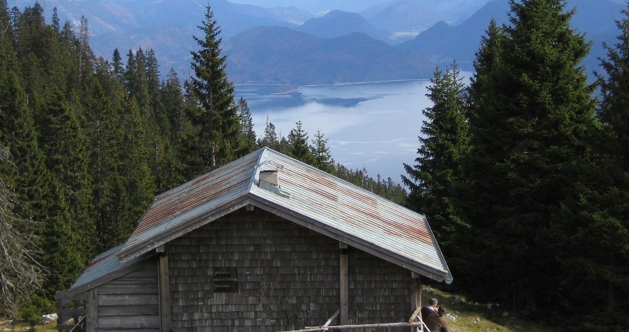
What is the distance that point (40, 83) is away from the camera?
78.7 metres

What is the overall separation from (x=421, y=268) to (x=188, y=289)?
4.66 metres

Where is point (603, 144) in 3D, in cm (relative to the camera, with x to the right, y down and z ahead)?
(903, -67, 2059)

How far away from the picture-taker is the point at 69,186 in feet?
154

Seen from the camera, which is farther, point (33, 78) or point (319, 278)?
point (33, 78)

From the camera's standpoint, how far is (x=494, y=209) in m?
23.7

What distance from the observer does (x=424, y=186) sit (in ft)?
116

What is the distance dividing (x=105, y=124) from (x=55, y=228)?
20386mm

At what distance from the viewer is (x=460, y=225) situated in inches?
1024

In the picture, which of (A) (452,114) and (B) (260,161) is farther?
(A) (452,114)

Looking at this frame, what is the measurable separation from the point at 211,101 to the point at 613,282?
2474 cm

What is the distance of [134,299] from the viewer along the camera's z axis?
13.2 metres

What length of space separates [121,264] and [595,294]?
14.7 m

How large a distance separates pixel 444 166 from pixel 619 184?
1392 centimetres

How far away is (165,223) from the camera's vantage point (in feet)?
46.4

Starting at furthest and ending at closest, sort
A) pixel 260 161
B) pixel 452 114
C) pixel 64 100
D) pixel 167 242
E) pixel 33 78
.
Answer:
1. pixel 33 78
2. pixel 64 100
3. pixel 452 114
4. pixel 260 161
5. pixel 167 242

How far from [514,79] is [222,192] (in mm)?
13371

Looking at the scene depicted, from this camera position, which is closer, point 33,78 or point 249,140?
point 249,140

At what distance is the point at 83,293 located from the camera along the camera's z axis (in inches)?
523

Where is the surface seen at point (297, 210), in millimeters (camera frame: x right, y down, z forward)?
(-333, 867, 12773)

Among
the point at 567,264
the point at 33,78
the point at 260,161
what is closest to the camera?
the point at 260,161

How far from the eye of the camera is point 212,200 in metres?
14.1

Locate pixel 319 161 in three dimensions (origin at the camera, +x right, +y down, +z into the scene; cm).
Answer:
(35, -31, 4801)
